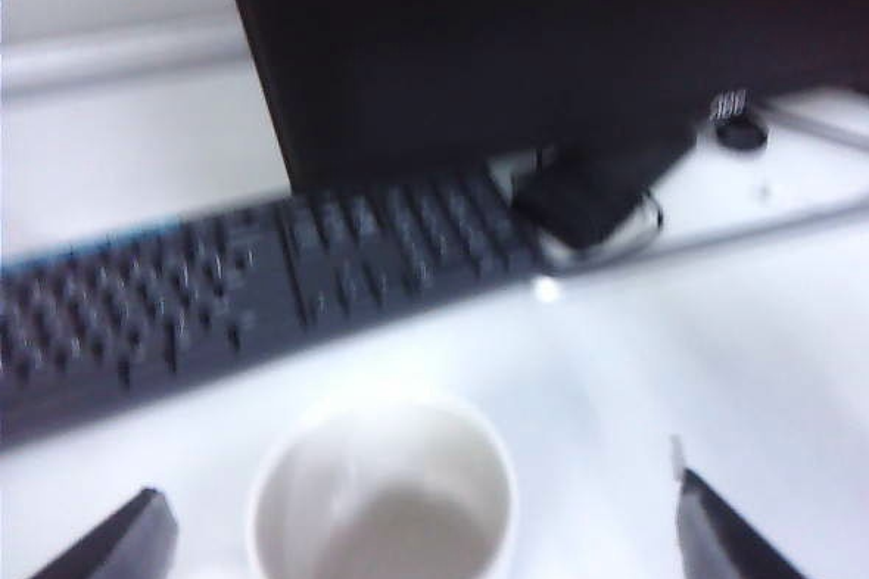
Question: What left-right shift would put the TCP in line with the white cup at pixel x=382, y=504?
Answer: 3.5 cm to the left

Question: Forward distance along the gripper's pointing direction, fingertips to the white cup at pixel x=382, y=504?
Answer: Approx. 12.6 cm

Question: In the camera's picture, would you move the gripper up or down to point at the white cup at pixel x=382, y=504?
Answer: Down

